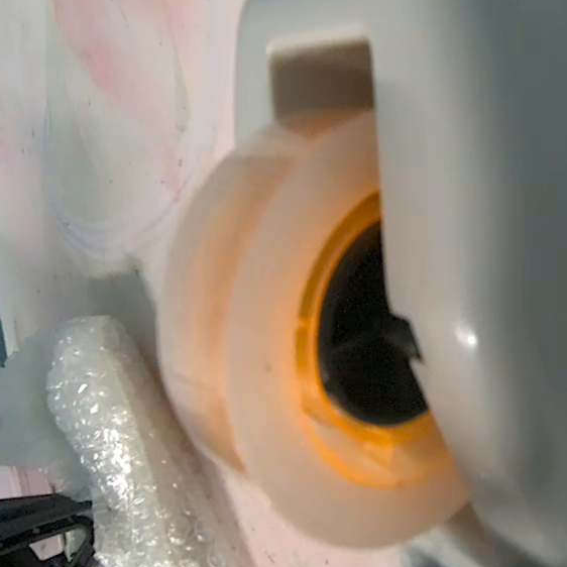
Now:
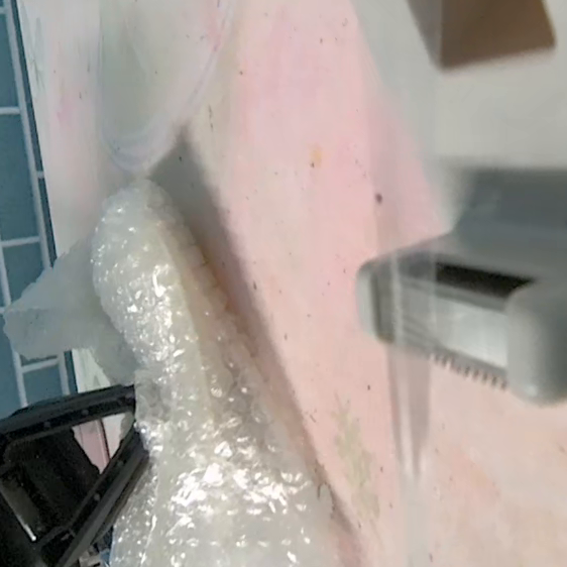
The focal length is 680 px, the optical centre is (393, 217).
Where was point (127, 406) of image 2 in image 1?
[80, 525]
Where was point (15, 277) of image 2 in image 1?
out of view
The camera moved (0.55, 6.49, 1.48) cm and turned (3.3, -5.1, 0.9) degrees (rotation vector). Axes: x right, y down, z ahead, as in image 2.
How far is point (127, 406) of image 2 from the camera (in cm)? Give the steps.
In image 1: (80, 525)
Lens distortion: small, but non-square pixels can throw off triangulation
Depth: about 28.0 cm
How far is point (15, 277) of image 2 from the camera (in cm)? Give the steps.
In image 1: out of view, so can't triangulate
Depth: about 68.6 cm
